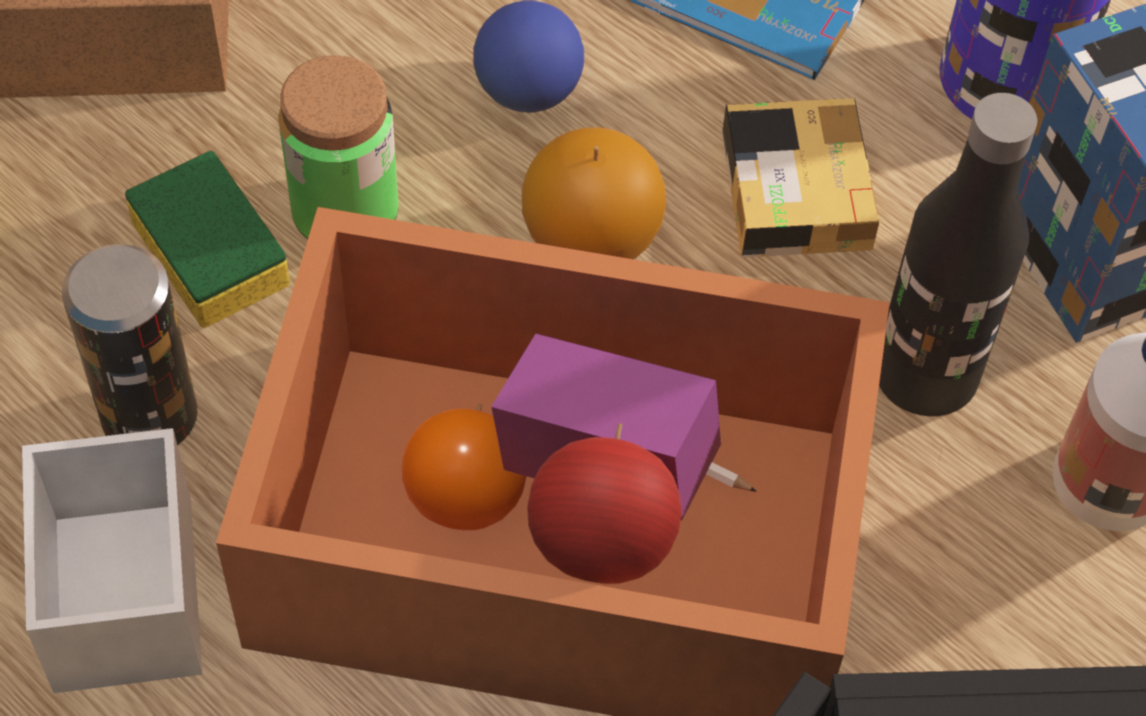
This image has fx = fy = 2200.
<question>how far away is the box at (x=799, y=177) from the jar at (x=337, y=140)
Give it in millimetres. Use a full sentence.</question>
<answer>Measured in 3D, the distance from the jar at (x=337, y=140) to the box at (x=799, y=177) is 274 millimetres.</answer>
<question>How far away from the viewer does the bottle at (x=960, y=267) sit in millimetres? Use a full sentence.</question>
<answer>The camera depth at the bottle at (x=960, y=267) is 1111 millimetres.</answer>
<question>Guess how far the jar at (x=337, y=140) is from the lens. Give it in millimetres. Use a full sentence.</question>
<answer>The image puts the jar at (x=337, y=140) at a depth of 1189 millimetres.</answer>
